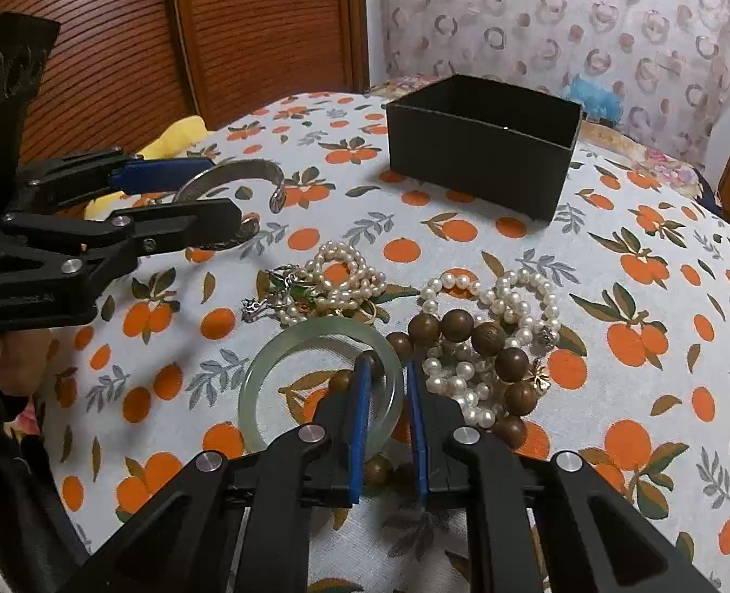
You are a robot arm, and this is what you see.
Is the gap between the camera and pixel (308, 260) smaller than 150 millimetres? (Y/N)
N

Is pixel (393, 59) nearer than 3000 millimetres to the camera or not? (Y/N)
Y

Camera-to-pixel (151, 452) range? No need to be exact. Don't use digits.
one hundred twenty-one millimetres

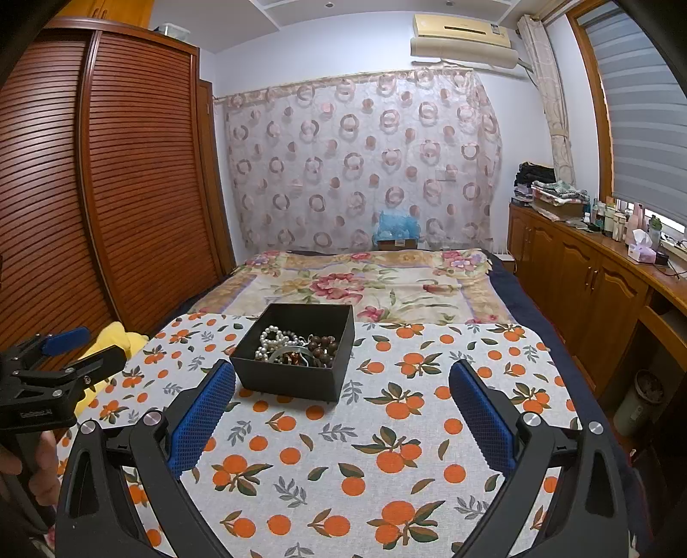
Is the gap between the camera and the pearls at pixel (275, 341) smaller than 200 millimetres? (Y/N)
N

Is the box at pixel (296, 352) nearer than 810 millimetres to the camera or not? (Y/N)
Y

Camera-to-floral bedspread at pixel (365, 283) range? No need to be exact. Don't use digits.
one thousand two hundred fifteen millimetres

